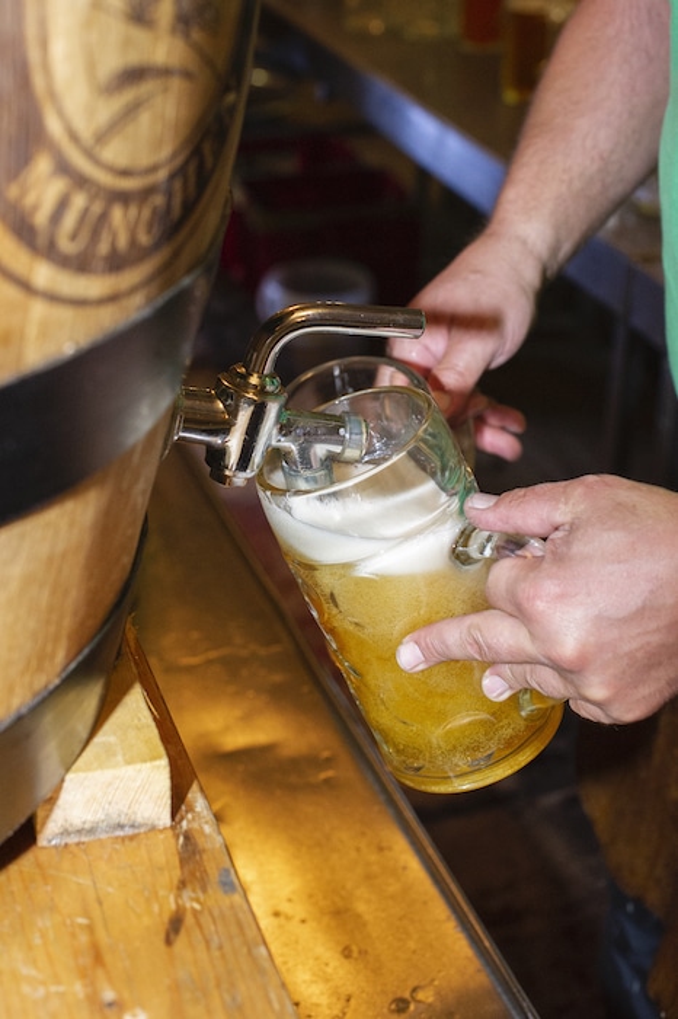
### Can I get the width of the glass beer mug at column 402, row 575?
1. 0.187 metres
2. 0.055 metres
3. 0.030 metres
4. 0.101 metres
4.

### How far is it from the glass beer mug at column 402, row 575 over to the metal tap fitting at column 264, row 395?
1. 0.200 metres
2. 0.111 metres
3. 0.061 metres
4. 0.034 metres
2.

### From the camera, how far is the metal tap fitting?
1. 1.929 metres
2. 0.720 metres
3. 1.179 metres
2.

